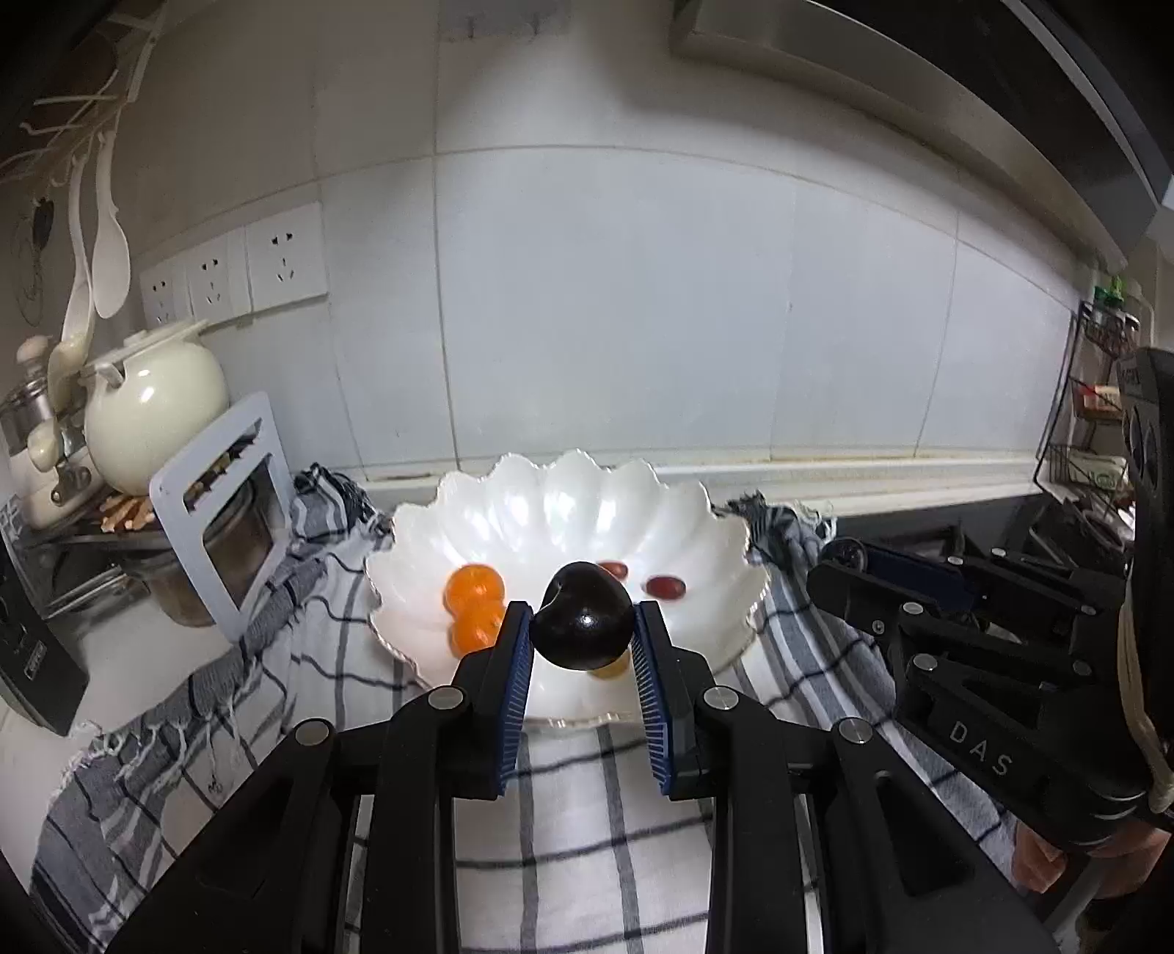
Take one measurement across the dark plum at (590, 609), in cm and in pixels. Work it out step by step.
True size: about 2.9 cm
Edges: (563, 668), (608, 572)
Apparent size = sqrt((608 - 563)^2 + (668 - 572)^2) = 106 px
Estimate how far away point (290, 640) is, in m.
0.297
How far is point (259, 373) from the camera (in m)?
0.362
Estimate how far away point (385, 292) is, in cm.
34.6
